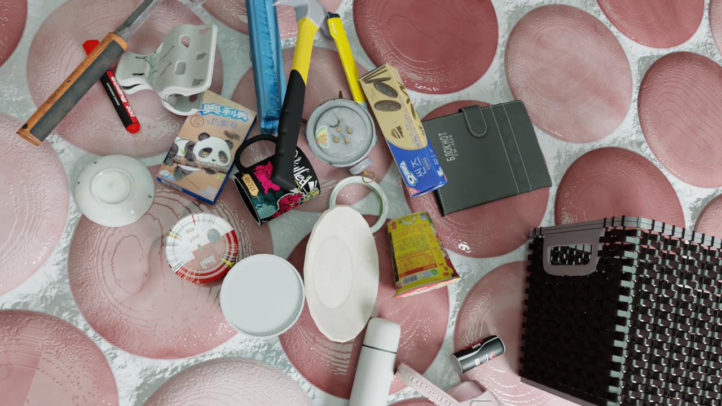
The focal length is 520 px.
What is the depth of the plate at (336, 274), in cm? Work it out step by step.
Endpoints: (341, 206), (341, 342)
Real size ≈ 19.2 cm
Size in the image = 342 - 206 = 136 px
Distance = focal length · real size / size in the image = 520 · 19.2 / 136 = 73.4 cm
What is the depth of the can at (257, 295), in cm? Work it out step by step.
Endpoints: (219, 296), (305, 296)
Real size ≈ 11.3 cm
Size in the image = 305 - 219 = 86 px
Distance = focal length · real size / size in the image = 520 · 11.3 / 86 = 68.3 cm
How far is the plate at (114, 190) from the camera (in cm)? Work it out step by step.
Endpoints: (74, 190), (154, 190)
Real size ≈ 11.1 cm
Size in the image = 154 - 74 = 80 px
Distance = focal length · real size / size in the image = 520 · 11.1 / 80 = 72.2 cm
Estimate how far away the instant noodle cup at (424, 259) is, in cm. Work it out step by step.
Endpoints: (407, 215), (428, 291)
Real size ≈ 12.0 cm
Size in the image = √((428 - 407)² + (291 - 215)²) = 79 px
Distance = focal length · real size / size in the image = 520 · 12.0 / 79 = 79.0 cm
